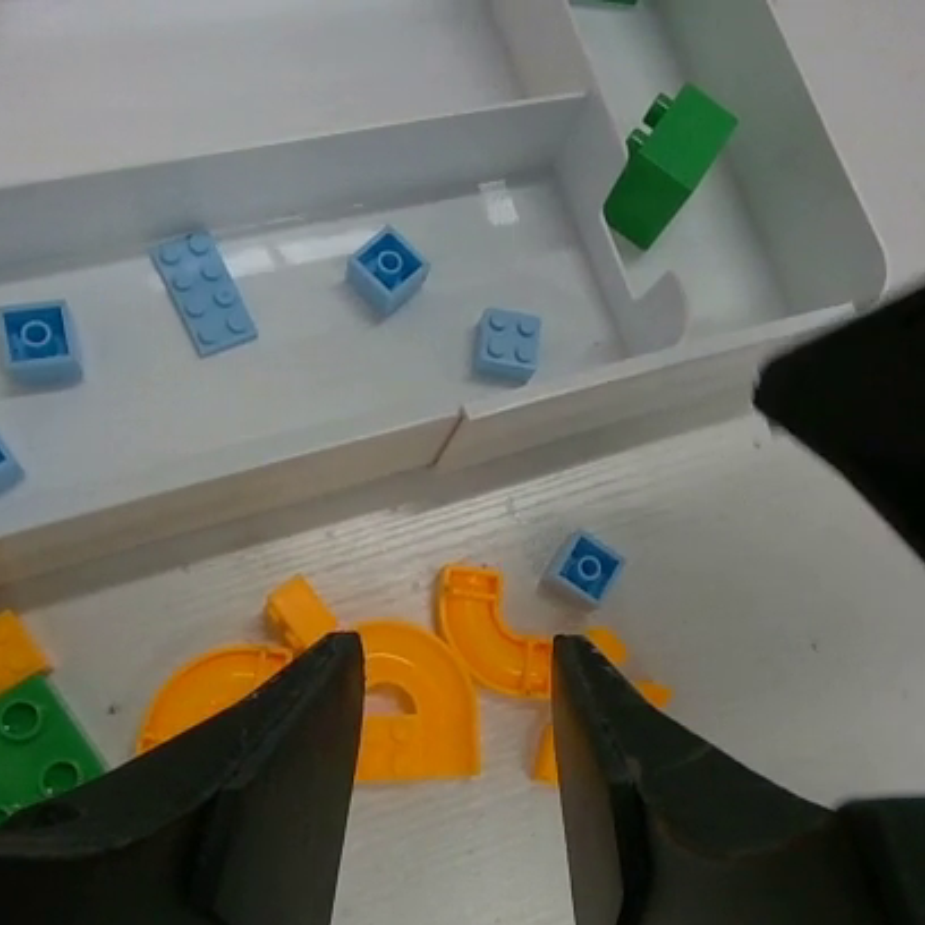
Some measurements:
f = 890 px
Across the image, toward the green brick located at <17, 753>, which way does the small blue brick located at <205, 293> need to go? Left or right? -> left
Which vertical direction in the frame gets the small blue brick located at <205, 293> over to the green brick located at <17, 753>? -> down
